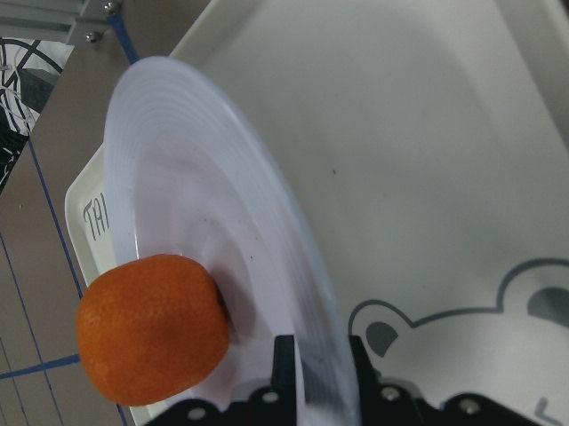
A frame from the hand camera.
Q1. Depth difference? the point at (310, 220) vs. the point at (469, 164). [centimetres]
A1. 5.3 centimetres

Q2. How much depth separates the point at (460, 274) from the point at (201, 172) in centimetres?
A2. 5.1 centimetres

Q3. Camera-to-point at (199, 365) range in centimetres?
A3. 20.6 centimetres

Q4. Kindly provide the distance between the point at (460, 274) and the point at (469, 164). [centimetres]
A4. 4.1 centimetres

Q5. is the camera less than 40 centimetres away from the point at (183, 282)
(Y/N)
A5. Y

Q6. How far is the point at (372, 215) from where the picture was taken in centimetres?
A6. 17.2 centimetres

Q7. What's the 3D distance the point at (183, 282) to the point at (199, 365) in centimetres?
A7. 4.2 centimetres

